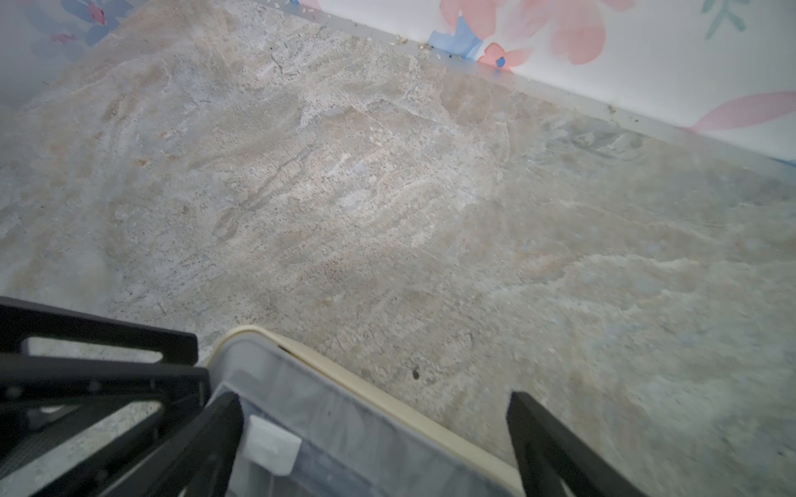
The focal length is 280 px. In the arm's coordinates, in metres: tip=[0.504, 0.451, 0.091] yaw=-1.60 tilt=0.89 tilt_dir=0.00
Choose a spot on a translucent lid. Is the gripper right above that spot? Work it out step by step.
Translucent lid: pixel (344, 412)
Where the gripper would land: (383, 405)
Offset right in the image ≈ -0.014 m
Offset up in the image ≈ -0.002 m
Image right, in the arm's axes = (cos(yaw), sin(yaw)) = (cos(-1.60), sin(-1.60)) = (-0.029, -1.000)
Image up, in the arm's axes = (-sin(yaw), cos(yaw)) = (1.000, -0.029)
Move = offset right * image right + offset up * image up = -0.014 * (-0.029, -1.000) + (-0.002) * (1.000, -0.029) = (-0.002, 0.014) m
Target = tip + move = (0.504, 0.451) + (-0.002, 0.014) = (0.502, 0.465) m
Distance to move = sqrt((-0.002)^2 + 0.014^2) = 0.014 m
Lined up (within 0.02 m)? 0.014 < 0.02, so yes
